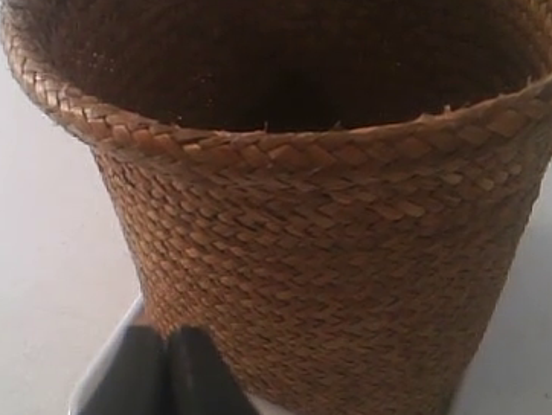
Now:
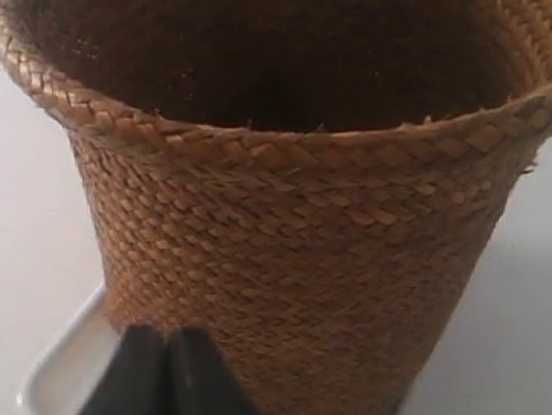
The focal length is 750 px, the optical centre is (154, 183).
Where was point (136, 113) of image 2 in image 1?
[152, 124]
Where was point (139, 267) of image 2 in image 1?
[173, 277]
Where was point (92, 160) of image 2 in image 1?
[115, 174]
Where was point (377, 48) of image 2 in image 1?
[395, 38]
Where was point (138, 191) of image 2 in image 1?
[163, 201]
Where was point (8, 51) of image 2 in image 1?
[23, 71]
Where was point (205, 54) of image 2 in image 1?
[222, 58]
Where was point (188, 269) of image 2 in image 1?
[220, 275]
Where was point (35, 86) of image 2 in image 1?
[52, 104]
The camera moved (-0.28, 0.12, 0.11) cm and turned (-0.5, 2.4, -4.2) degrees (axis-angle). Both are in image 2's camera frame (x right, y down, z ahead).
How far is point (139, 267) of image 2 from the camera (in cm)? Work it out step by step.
Match in image 1: (173, 277)
Lens distortion: small
Without the rotation = (173, 277) rotated by (0.5, -2.4, 4.2) degrees = (135, 270)
Disparity in x = 135 - 139 = -4 px, too small to triangulate
Depth by eye ~ 33.1 cm
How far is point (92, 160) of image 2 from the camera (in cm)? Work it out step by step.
Match in image 1: (115, 174)
Lens distortion: small
Without the rotation = (115, 174) rotated by (0.5, -2.4, 4.2) degrees = (84, 163)
Disparity in x = 84 - 92 = -8 px, too small to triangulate
Depth by eye ~ 30.3 cm
